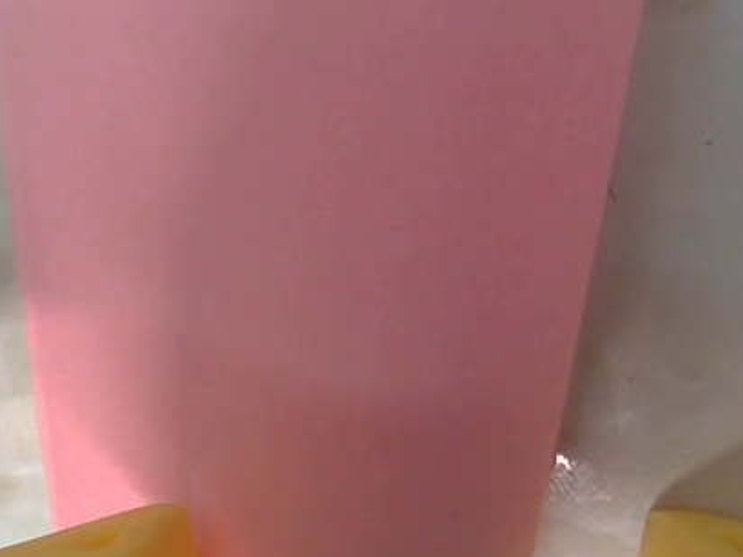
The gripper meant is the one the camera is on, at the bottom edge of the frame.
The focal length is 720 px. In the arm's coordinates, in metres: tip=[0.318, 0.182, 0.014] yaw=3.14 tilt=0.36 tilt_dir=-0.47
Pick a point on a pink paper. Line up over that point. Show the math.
Pink paper: at (312, 66)
Going straight down, the gripper lands at: (424, 538)
Gap right in the picture ≈ -0.012 m
Gap up in the picture ≈ 0.060 m
Picture right, in the arm's axes = (cos(yaw), sin(yaw)) = (cos(3.14), sin(3.14)) = (-1.000, 0.002)
Picture up, in the arm's axes = (-sin(yaw), cos(yaw)) = (-0.002, -1.000)
Move = gap right · picture right + gap up · picture up = -0.012 · (-1.000, 0.002) + 0.060 · (-0.002, -1.000) = (0.012, -0.060) m
Goal = tip + move = (0.318, 0.182) + (0.012, -0.060) = (0.330, 0.122) m
Distance to move = √(0.012² + (-0.060)²) = 0.061 m
Lined up before the move (within 0.02 m)? 0.061 ≥ 0.02, so no
